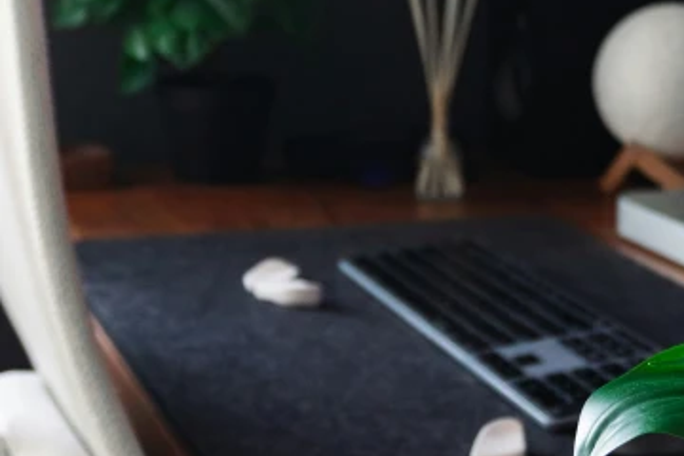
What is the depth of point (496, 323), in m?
1.399
